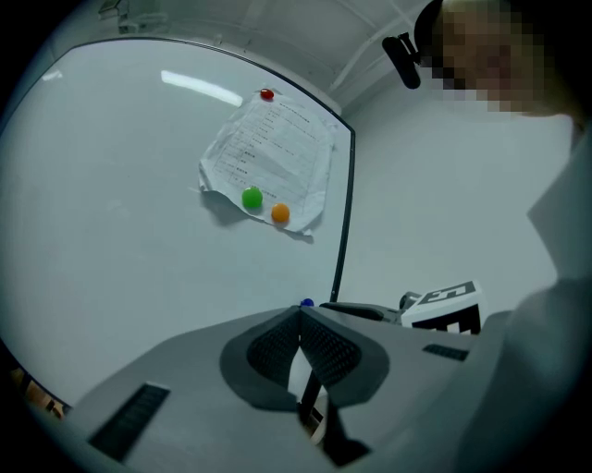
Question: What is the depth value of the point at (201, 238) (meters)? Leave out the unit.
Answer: 0.15

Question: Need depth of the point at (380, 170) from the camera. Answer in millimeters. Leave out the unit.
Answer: 1044

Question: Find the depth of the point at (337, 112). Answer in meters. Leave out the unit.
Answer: 1.08

